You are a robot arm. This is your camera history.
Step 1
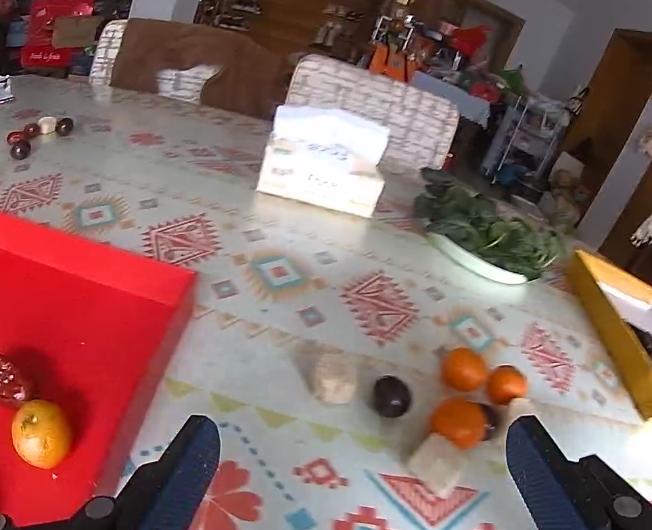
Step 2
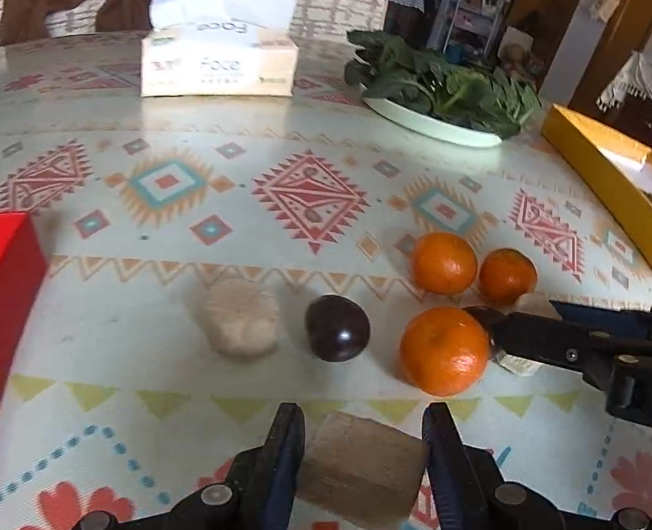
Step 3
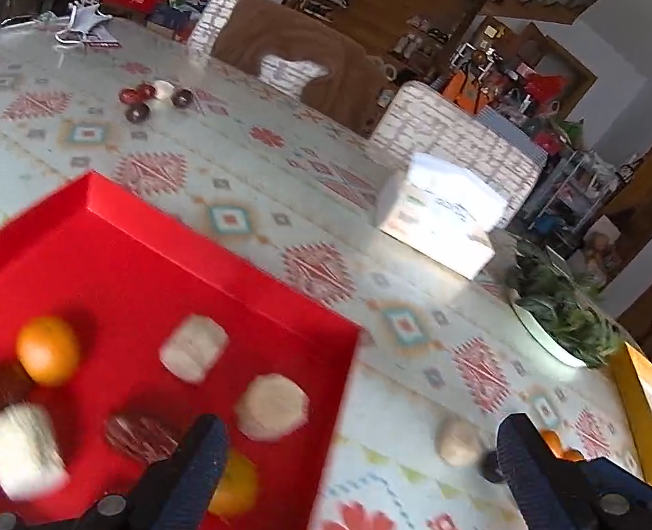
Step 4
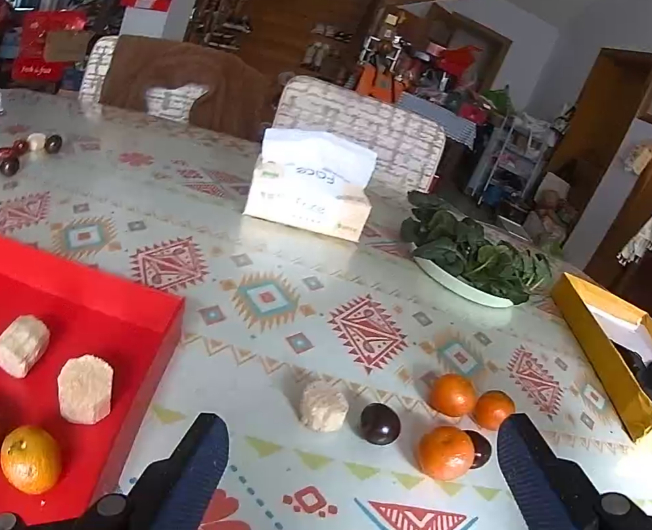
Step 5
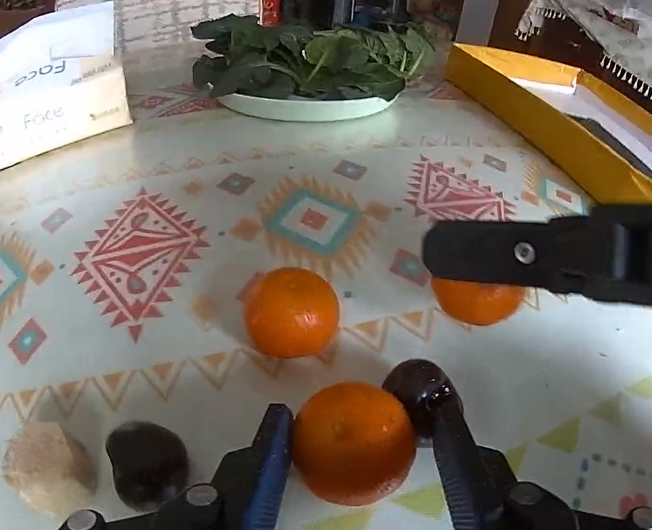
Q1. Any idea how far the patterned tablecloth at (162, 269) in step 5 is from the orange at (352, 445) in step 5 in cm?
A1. Approx. 12.5 cm.

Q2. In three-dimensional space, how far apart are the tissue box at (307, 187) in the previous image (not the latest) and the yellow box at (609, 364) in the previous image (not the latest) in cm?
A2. Approx. 40.7 cm.

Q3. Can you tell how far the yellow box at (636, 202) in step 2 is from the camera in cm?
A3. Approx. 31.0 cm.

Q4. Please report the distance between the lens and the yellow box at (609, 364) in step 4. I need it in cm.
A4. Approx. 39.9 cm.

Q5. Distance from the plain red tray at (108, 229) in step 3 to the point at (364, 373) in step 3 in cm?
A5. Approx. 21.9 cm.

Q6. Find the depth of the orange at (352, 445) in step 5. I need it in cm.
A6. Approx. 10.1 cm.

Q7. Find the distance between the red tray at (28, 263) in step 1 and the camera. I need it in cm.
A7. Approx. 26.1 cm.

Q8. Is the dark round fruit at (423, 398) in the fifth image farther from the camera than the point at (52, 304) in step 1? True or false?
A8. False.

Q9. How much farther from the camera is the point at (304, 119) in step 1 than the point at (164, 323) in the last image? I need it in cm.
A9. 28.8 cm.

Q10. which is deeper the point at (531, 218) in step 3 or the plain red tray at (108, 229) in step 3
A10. The point at (531, 218) in step 3.

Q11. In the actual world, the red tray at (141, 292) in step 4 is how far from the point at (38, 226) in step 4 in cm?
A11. Approx. 17.7 cm.

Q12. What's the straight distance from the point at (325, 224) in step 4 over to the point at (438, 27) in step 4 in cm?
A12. Approx. 452.5 cm.

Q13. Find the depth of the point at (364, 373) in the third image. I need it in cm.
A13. Approx. 29.8 cm.

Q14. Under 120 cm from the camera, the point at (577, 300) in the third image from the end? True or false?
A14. True.

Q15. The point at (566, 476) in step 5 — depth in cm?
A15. Approx. 12.0 cm.

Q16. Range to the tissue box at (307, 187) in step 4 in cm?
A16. Approx. 44.6 cm.

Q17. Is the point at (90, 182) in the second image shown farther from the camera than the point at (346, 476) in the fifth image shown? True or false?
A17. True.

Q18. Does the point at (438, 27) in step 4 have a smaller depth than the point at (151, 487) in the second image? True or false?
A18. False.

